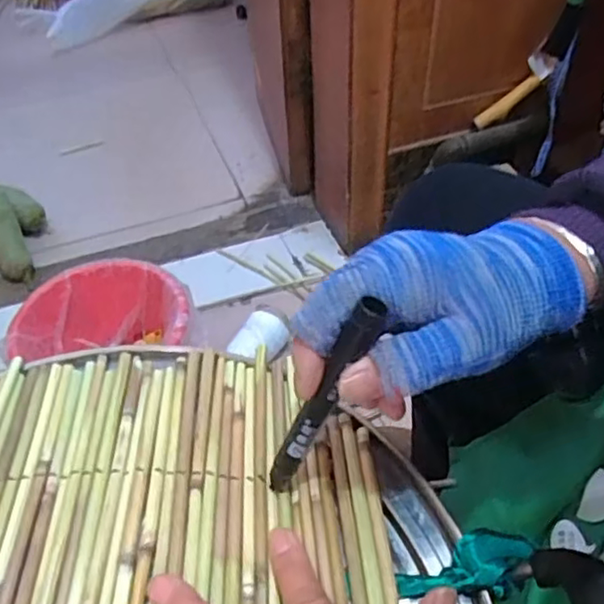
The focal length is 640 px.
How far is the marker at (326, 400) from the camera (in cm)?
29.2
